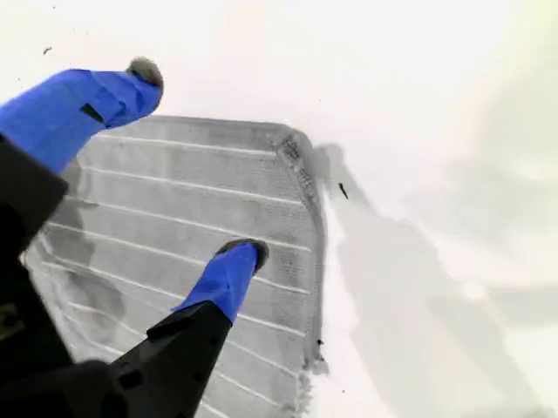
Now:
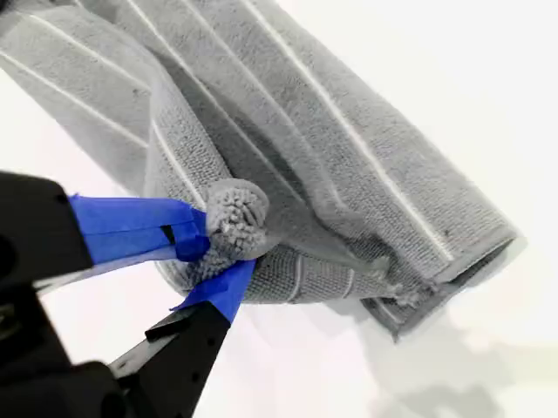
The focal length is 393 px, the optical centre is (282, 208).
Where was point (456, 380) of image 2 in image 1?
out of view
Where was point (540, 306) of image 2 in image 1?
out of view
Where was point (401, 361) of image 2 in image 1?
out of view
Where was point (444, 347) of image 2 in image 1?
out of view
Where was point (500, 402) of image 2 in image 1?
out of view
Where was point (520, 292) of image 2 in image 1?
out of view
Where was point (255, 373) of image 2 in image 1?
out of view
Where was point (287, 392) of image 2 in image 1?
out of view
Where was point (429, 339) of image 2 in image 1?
out of view
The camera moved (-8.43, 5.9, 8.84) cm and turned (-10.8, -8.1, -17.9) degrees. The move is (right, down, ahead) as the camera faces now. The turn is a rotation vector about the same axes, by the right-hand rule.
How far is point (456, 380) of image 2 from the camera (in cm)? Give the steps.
In image 1: out of view, so can't triangulate
Depth by eye ≈ 18.2 cm
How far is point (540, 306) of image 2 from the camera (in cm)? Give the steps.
In image 1: out of view, so can't triangulate
Depth by eye ≈ 15.8 cm
